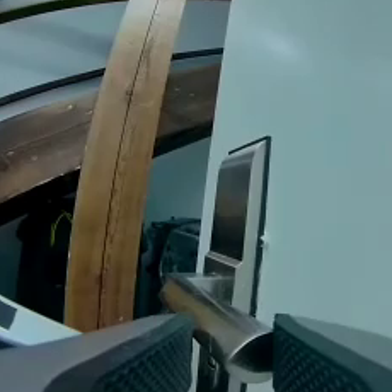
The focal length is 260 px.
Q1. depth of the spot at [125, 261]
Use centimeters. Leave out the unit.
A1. 57.9

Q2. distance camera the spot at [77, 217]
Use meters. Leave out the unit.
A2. 0.543

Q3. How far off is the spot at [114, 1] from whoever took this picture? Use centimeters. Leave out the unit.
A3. 66.4

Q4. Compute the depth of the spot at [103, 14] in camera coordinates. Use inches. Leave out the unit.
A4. 77.8

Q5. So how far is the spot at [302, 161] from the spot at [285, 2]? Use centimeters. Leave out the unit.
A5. 17.4

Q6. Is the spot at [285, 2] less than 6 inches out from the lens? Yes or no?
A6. no

